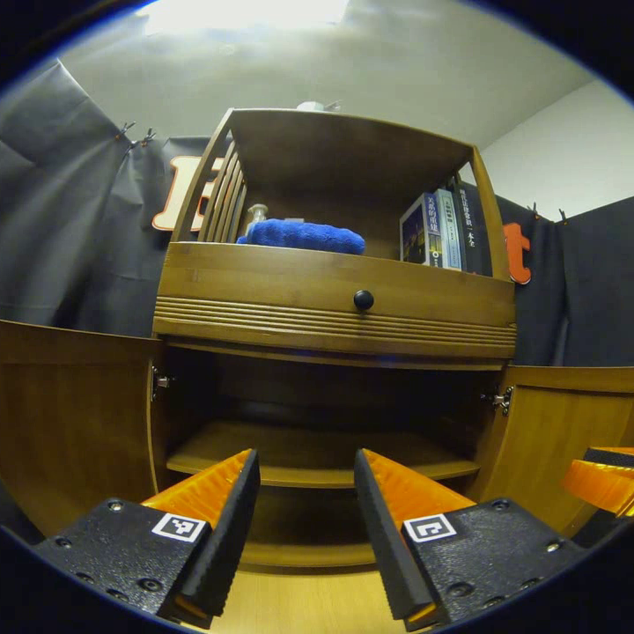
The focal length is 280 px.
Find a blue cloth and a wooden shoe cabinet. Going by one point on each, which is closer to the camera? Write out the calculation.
Blue cloth: at (302, 236), depth ≈ 38.9 cm
Wooden shoe cabinet: at (333, 309), depth ≈ 35.2 cm
Comparison: 35.2 < 38.9
Answer: wooden shoe cabinet
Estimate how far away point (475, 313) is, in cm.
36.4
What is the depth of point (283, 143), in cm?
54.0
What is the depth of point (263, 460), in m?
0.407
